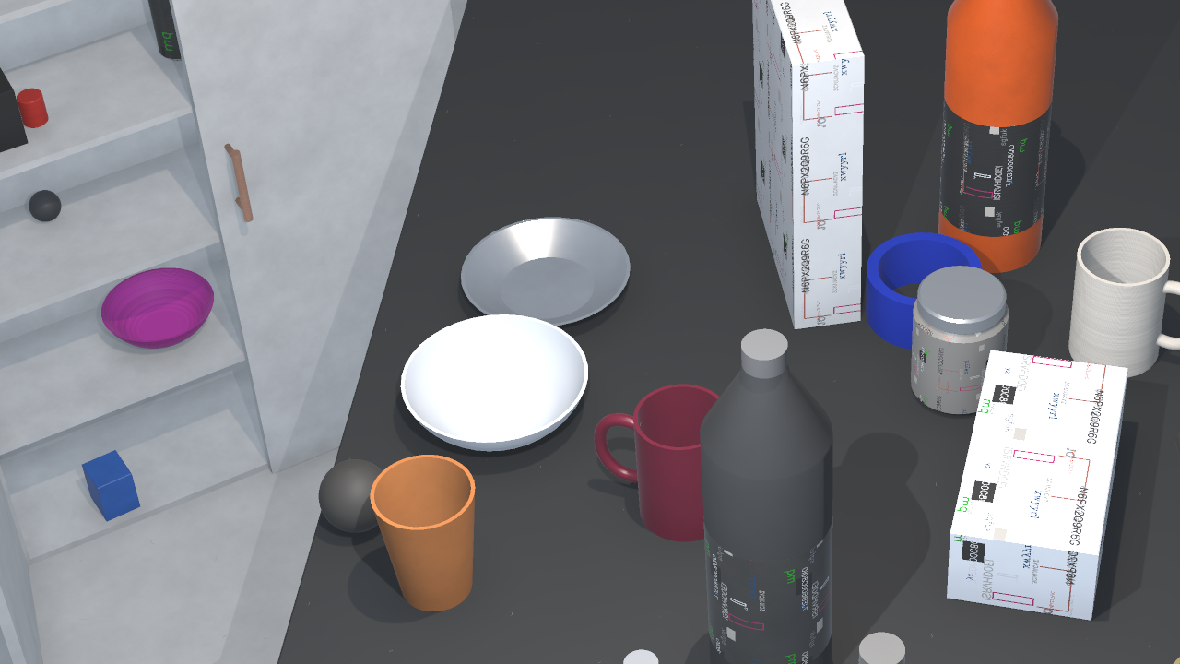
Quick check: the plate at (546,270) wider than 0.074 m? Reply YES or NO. YES.
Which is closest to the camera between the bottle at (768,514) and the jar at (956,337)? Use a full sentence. The bottle at (768,514) and the jar at (956,337) differ in depth, and the closer of them is the bottle.
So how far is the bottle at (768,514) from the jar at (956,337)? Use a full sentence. The real-world distance between the bottle at (768,514) and the jar at (956,337) is approximately 0.35 m.
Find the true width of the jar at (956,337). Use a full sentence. The width across the jar at (956,337) works out to 0.07 m.
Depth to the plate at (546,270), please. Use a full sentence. Seen from the camera, the plate at (546,270) lies at a depth of 2.09 m.
